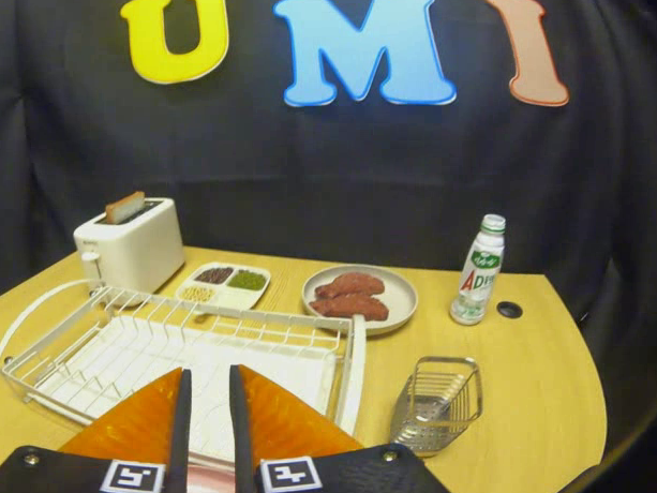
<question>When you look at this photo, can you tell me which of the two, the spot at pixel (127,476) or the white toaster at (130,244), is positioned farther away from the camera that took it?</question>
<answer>white toaster at (130,244)</answer>
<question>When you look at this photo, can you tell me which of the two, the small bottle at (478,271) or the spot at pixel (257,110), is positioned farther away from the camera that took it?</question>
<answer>spot at pixel (257,110)</answer>
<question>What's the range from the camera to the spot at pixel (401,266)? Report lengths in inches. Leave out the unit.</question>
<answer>30.7</answer>
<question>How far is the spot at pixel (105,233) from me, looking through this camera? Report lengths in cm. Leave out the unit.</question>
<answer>48.3</answer>
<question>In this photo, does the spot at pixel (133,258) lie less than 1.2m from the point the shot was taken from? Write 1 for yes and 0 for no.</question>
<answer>1</answer>
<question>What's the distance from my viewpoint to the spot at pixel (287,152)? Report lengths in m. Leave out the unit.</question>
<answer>0.705</answer>
